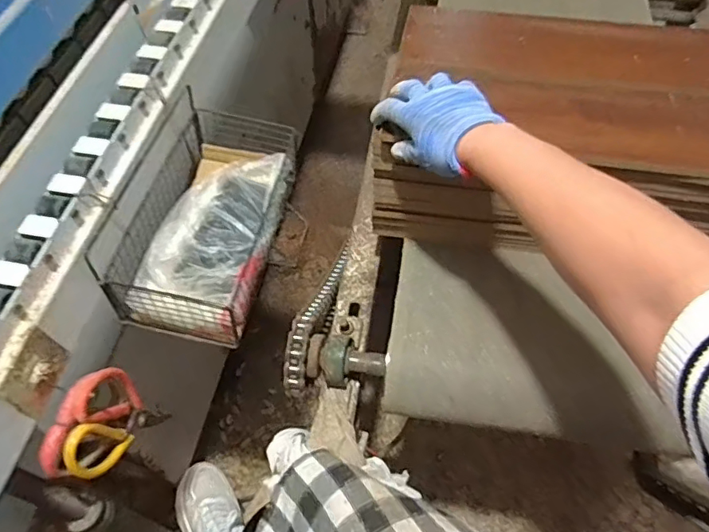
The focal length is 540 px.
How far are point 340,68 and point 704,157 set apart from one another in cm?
167.5

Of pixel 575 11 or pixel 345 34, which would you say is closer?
pixel 575 11

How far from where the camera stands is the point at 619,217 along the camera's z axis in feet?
1.164

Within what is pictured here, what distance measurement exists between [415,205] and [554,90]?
0.206m

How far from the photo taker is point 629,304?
13.83 inches

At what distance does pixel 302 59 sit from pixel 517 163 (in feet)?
4.072

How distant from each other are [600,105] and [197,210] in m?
0.476

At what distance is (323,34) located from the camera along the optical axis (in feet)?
5.773

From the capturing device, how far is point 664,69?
628 mm

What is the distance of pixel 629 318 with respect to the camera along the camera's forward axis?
354mm

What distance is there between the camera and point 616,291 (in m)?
0.358

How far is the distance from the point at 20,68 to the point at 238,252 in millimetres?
283

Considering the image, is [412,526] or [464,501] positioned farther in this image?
[464,501]

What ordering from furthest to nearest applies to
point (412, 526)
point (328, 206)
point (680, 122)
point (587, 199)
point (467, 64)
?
point (328, 206), point (467, 64), point (680, 122), point (412, 526), point (587, 199)

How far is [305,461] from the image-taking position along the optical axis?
1.855ft

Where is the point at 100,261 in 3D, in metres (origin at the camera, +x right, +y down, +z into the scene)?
(-0.245, -0.004, 0.522)

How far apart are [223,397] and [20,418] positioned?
887 mm

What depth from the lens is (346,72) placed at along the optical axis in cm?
205.6

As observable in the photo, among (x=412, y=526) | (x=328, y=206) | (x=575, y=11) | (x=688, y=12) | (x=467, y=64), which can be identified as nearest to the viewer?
(x=412, y=526)

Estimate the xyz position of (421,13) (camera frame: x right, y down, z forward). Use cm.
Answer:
(8.7, -32.7, 69.9)

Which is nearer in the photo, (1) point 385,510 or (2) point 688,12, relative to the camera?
(1) point 385,510

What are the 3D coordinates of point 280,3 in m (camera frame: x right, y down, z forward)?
(-0.171, -0.608, 1.250)

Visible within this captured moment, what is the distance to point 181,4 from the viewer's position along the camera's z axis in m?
0.660
